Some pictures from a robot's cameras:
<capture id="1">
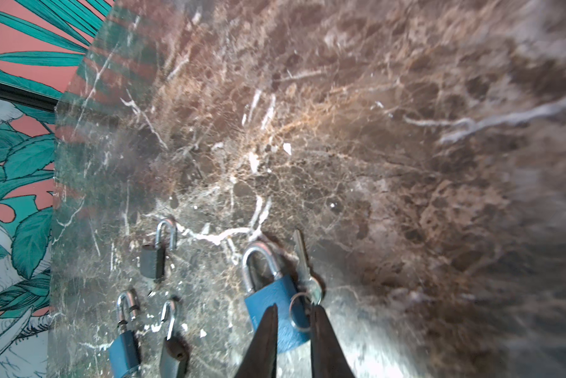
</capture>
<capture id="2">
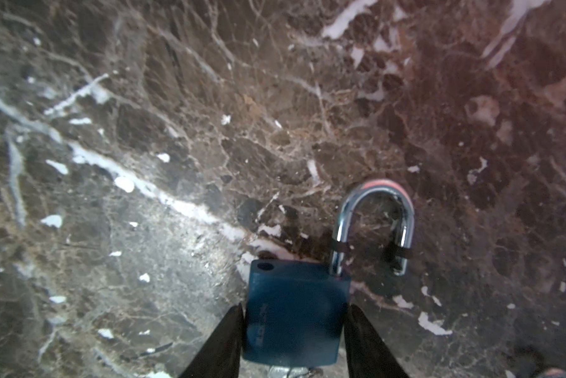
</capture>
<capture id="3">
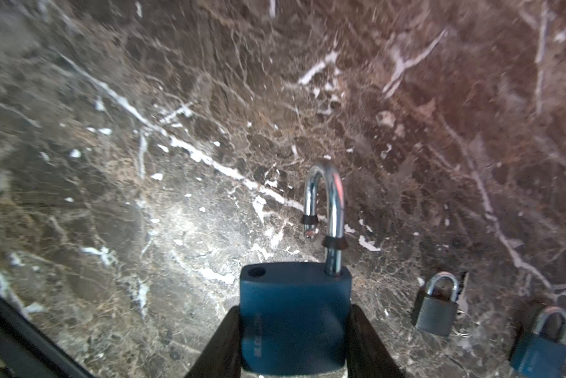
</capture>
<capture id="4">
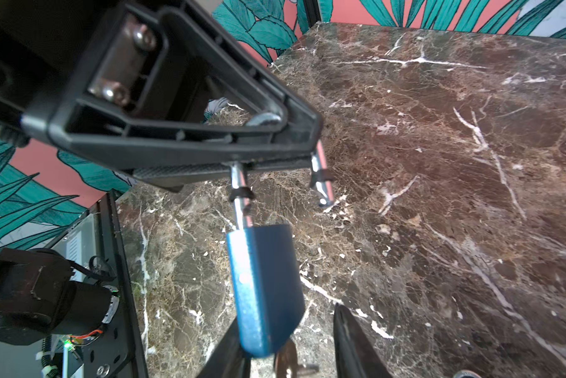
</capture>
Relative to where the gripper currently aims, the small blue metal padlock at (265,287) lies 0.01 metres to the left and 0.04 metres up.
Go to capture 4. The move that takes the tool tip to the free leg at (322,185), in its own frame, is 0.01 metres to the right, 0.06 metres up and 0.01 metres forward.
